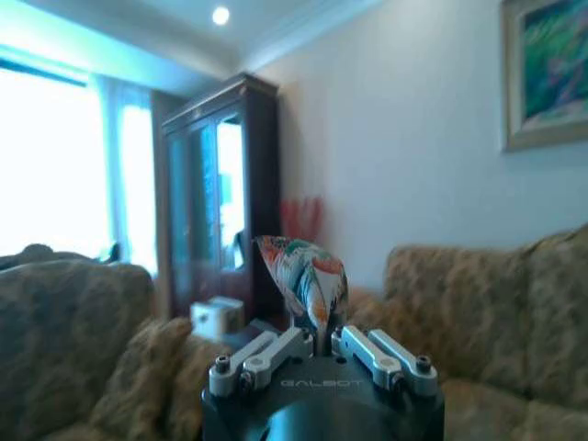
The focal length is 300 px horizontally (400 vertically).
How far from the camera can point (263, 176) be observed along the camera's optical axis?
2752mm

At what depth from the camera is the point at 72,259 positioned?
1460mm

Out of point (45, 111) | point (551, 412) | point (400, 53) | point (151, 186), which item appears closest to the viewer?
point (551, 412)

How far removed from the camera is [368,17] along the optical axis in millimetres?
2285

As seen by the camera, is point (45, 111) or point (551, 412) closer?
point (551, 412)

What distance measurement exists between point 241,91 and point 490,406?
2.405 m

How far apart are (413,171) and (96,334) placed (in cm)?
202.4

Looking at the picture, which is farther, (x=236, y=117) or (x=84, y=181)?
(x=84, y=181)

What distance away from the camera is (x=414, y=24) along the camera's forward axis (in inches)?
80.90

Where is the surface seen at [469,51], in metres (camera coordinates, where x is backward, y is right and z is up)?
(-1.831, 1.077, 0.804)

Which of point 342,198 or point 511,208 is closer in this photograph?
point 511,208

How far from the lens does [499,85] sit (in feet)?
5.670

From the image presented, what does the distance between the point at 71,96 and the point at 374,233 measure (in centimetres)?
355.9

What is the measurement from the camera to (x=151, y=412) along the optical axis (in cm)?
120.7

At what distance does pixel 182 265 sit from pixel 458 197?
2.898m

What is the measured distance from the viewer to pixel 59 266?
1428 millimetres

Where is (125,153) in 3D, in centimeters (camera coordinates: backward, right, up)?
(-369.2, -211.5, 66.4)

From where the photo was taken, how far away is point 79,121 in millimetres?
3458

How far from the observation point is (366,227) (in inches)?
91.26

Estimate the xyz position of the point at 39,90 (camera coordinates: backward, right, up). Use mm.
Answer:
(-3197, -2753, 1086)

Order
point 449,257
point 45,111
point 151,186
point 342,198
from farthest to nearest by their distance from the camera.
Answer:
point 151,186 → point 45,111 → point 342,198 → point 449,257

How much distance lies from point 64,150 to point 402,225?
11.957 feet

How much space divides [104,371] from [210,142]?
6.556 ft
